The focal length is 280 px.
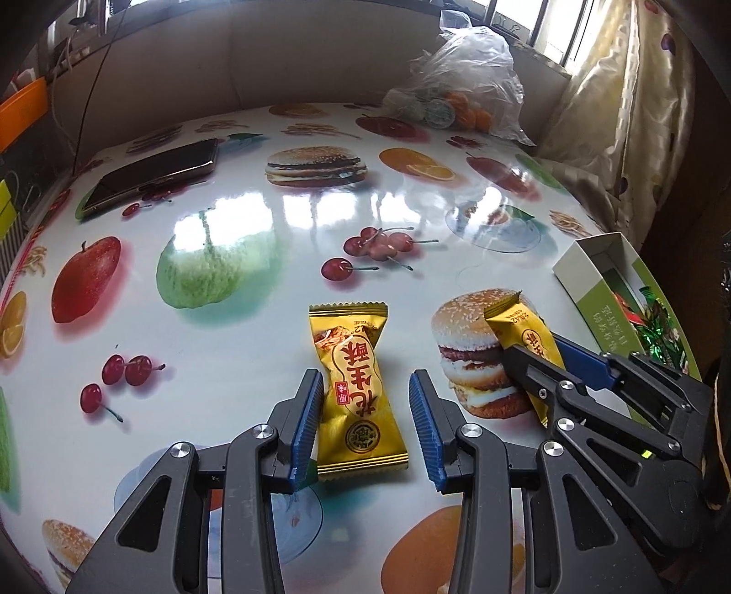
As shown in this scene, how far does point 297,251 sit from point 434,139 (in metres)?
0.27

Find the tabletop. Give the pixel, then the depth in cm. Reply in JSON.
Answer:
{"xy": [256, 283], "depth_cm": 15.3}

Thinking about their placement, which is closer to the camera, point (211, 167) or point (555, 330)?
point (555, 330)

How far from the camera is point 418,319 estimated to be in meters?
0.16

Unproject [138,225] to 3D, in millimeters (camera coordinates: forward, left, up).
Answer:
(167, 183, 66)

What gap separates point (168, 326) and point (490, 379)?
18.2 cm

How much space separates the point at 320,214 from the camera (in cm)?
19.3

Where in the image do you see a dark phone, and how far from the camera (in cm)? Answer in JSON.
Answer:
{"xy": [156, 176], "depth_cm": 19.4}

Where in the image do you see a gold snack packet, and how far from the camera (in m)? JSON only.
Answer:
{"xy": [354, 389], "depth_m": 0.109}

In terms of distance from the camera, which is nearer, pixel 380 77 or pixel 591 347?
pixel 591 347

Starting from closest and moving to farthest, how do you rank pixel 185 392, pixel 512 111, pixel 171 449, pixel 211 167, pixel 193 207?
pixel 171 449, pixel 185 392, pixel 193 207, pixel 211 167, pixel 512 111

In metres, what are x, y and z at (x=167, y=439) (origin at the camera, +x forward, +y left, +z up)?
(0.098, 0.093, -0.063)

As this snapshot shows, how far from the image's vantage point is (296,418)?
84 millimetres

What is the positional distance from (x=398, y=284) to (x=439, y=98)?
13.36 inches

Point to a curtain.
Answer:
[640,114]

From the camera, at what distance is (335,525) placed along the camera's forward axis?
3.62 inches

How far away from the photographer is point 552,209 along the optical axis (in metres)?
0.27

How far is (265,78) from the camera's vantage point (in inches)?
12.25

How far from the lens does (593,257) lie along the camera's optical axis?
8.67 inches

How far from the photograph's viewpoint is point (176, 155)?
215 millimetres
